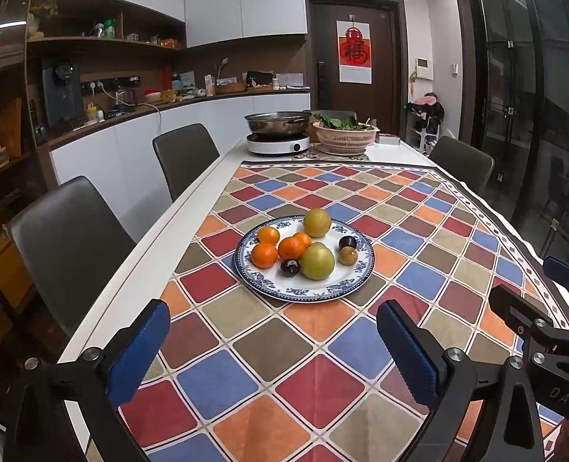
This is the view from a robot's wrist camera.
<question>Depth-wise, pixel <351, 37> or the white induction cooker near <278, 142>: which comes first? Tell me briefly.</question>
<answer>Pretty sure it's the white induction cooker near <278, 142>.</answer>
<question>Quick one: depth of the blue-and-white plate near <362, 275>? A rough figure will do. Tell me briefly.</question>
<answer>Depth: 13 in.</answer>
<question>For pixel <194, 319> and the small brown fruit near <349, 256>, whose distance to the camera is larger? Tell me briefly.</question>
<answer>Farther: the small brown fruit near <349, 256></answer>
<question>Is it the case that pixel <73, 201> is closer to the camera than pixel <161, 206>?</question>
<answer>yes</answer>
